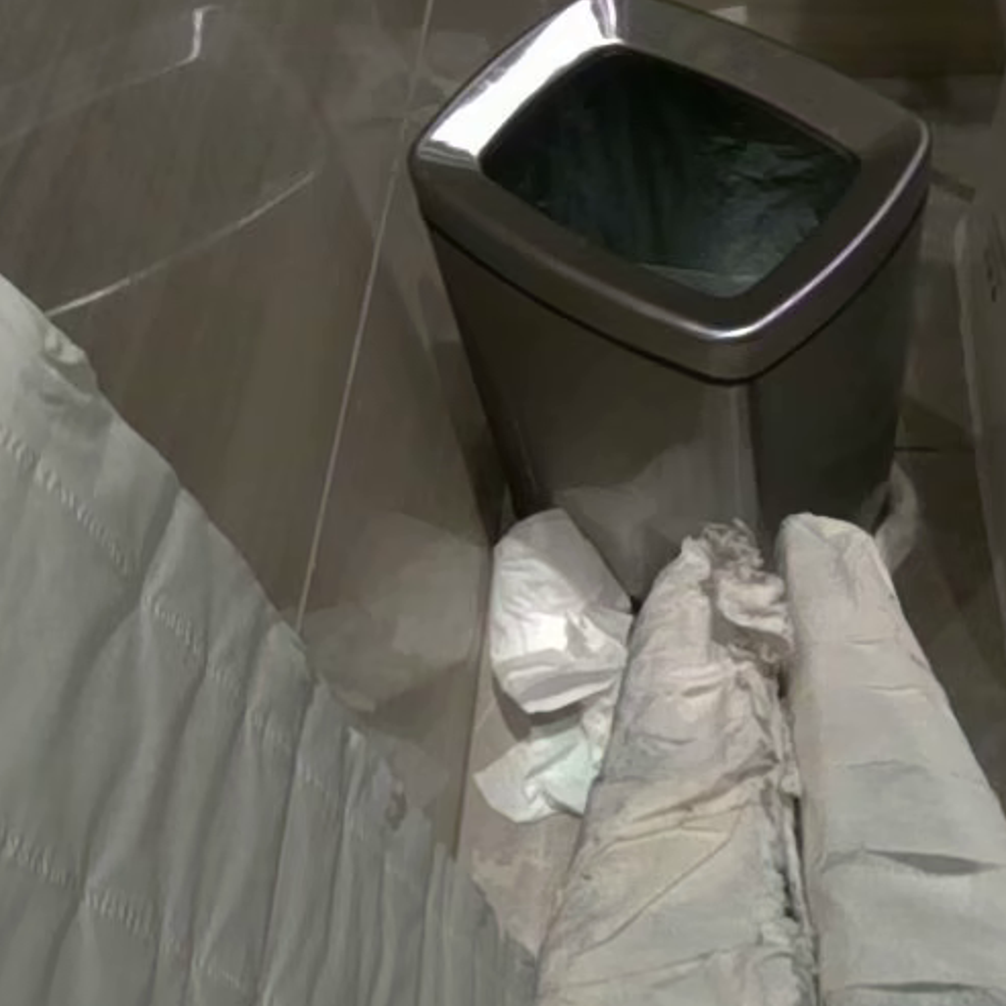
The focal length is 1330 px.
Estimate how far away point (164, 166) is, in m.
0.433
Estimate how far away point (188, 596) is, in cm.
24.9
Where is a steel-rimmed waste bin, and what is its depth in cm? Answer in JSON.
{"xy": [672, 305], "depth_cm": 58.7}
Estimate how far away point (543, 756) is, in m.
0.805
